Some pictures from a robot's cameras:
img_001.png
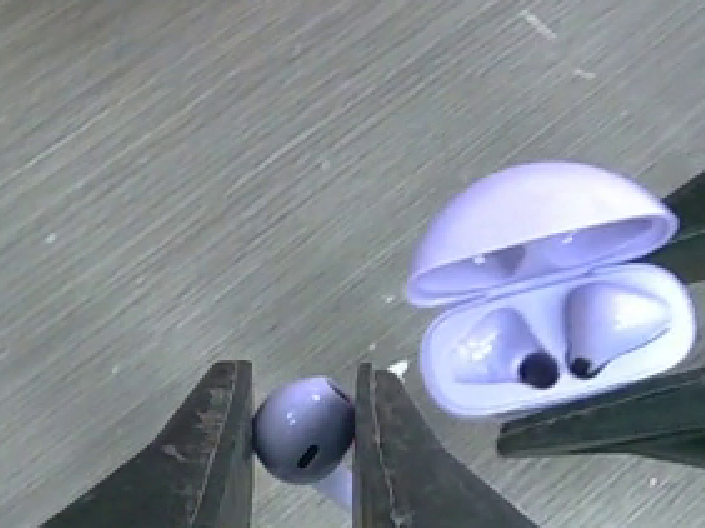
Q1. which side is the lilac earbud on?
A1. right

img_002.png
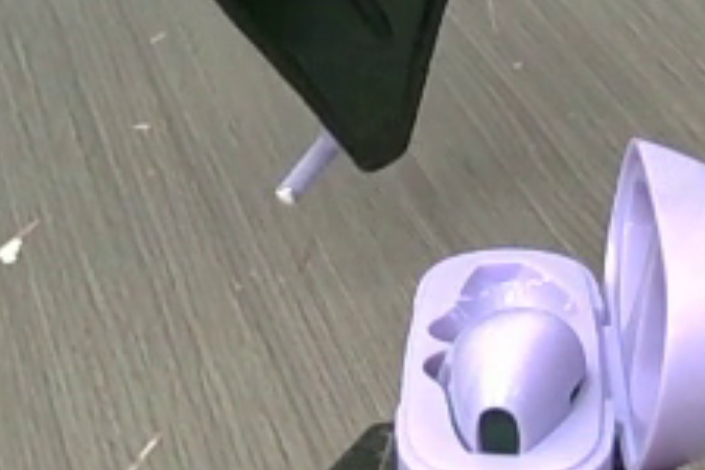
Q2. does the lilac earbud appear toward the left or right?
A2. right

